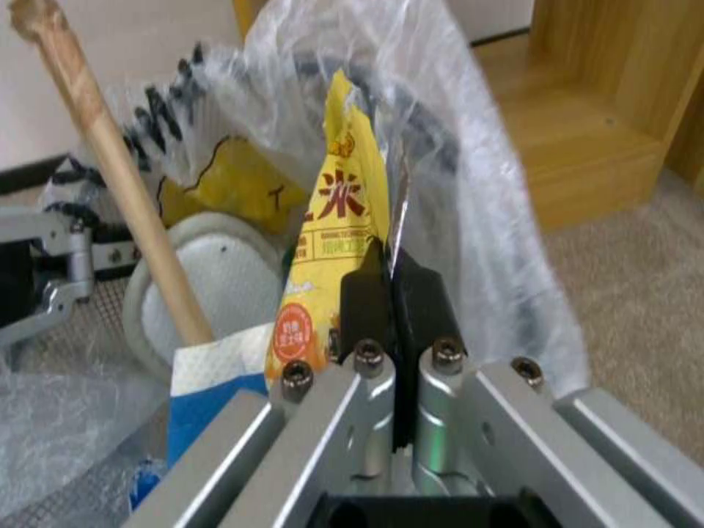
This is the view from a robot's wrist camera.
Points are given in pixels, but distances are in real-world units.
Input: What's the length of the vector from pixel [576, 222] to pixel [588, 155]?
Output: approximately 82 millimetres
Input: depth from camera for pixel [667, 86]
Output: approximately 536 millimetres
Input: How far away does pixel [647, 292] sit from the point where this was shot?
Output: approximately 499 millimetres
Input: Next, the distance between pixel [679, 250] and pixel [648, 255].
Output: approximately 46 millimetres
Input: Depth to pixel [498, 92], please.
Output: approximately 706 millimetres
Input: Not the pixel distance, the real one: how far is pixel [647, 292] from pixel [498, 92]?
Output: approximately 376 millimetres
